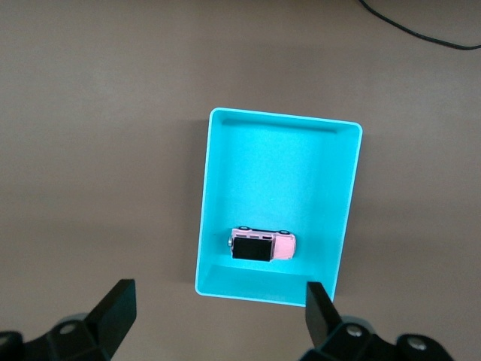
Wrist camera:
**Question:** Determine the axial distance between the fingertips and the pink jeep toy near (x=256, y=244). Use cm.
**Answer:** Around 36.6 cm forward.

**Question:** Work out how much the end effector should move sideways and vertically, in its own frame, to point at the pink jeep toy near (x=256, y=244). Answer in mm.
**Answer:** Move 41 mm to the right and 100 mm down.

